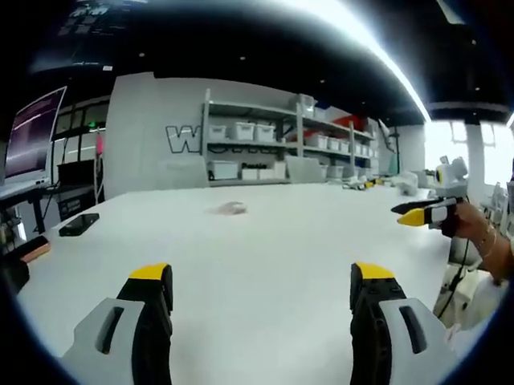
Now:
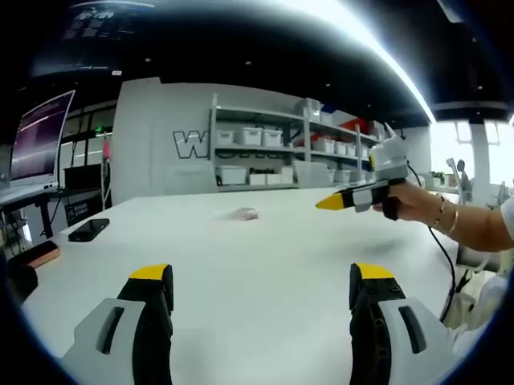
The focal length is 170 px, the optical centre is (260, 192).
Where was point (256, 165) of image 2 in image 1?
[248, 160]
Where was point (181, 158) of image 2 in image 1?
[173, 153]
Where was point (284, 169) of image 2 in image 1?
[277, 164]
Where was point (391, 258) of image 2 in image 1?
[386, 255]
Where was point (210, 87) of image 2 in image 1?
[204, 82]
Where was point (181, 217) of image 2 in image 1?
[173, 213]
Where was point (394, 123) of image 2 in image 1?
[389, 120]
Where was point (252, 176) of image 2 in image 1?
[244, 171]
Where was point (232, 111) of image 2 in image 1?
[225, 106]
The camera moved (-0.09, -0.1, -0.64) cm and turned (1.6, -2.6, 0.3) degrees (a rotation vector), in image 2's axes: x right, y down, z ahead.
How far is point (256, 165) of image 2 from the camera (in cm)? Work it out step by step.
Same point in image 1: (248, 160)
Lens distortion: small
Without the rotation = (248, 160) rotated by (-1.6, 2.6, -0.3) degrees = (256, 165)
Parallax in x = 256 - 256 = 0 px, too small to triangulate
Depth ~ 352.7 cm
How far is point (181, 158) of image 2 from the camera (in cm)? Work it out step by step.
Same point in image 1: (173, 153)
Lens distortion: too large to triangulate
Depth ~ 290.6 cm
